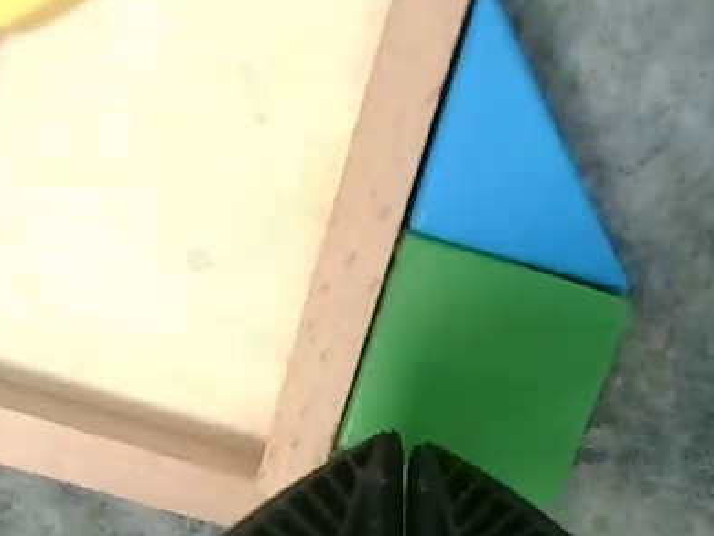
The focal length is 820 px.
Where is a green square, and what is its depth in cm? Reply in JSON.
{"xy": [487, 361], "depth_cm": 12.4}
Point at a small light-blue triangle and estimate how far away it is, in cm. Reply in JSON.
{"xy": [506, 150], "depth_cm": 11.6}
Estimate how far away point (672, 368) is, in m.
0.135
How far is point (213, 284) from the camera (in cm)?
12.8
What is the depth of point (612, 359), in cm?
12.4
